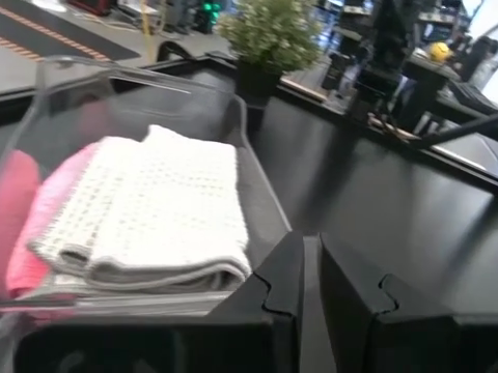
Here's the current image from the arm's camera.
I need to know whether the pink towel located at (33, 257) is less than 21 cm from the hand's fingertips.
=> Yes.
I need to know whether the white towel located at (154, 207) is less than 7 cm from the hand's fingertips.
=> No.
